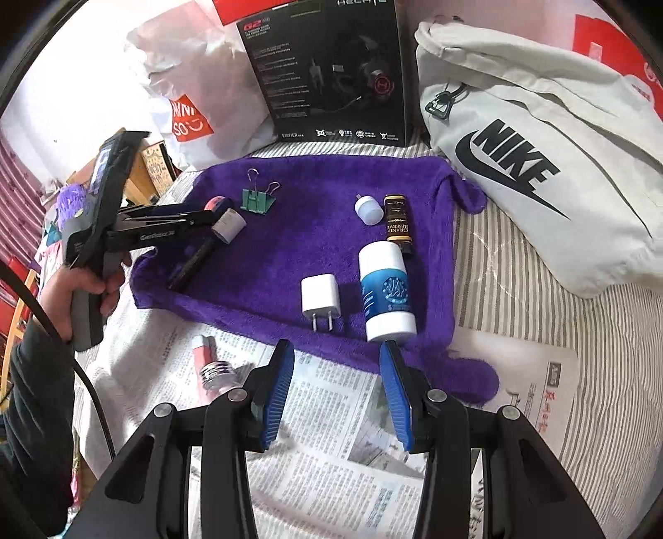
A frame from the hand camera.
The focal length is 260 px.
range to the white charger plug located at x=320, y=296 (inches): 7.7
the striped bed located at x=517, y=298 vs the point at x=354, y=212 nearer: striped bed located at x=517, y=298
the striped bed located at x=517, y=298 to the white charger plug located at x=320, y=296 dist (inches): 7.0
